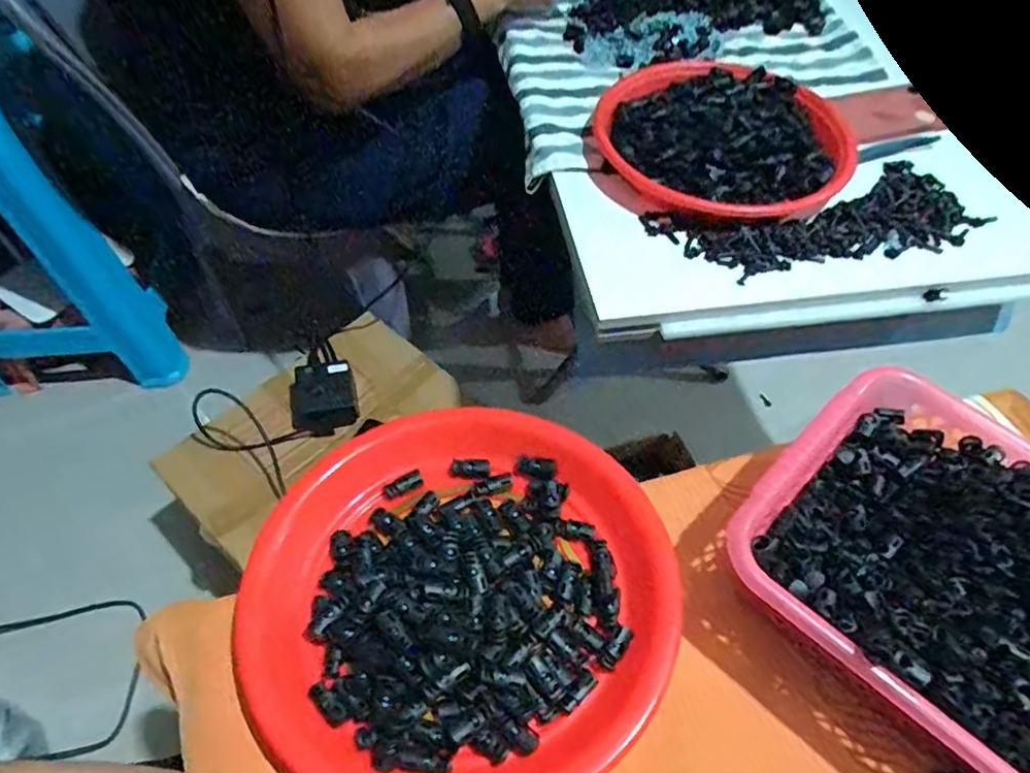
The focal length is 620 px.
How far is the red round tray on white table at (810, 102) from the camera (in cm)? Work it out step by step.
Endpoints: (589, 130), (858, 153)
Actual size ~ 27.7 cm
Apparent size = sqrt((858 - 589)**2 + (153 - 130)**2) = 270 px
Distance from the camera = focal length * actual size / apparent size = 620 * 27.7 / 270 = 63.6 cm
